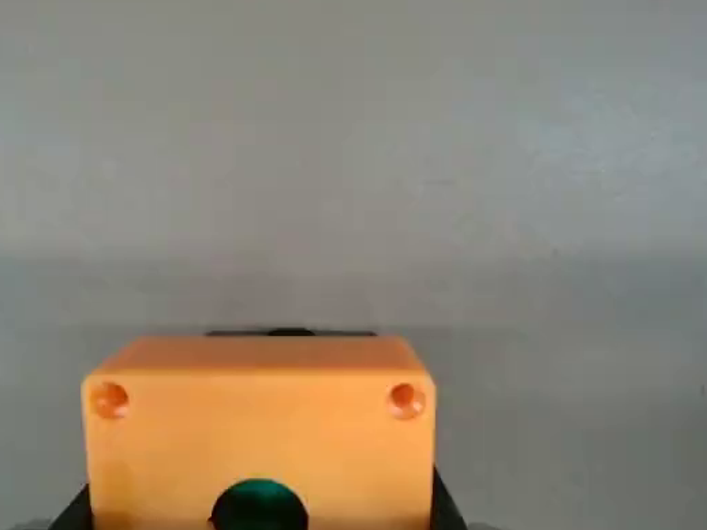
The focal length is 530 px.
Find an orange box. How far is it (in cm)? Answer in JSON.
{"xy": [328, 417], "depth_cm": 11.4}
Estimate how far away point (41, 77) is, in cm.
19.1
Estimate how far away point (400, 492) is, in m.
0.116
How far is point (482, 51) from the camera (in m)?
0.189
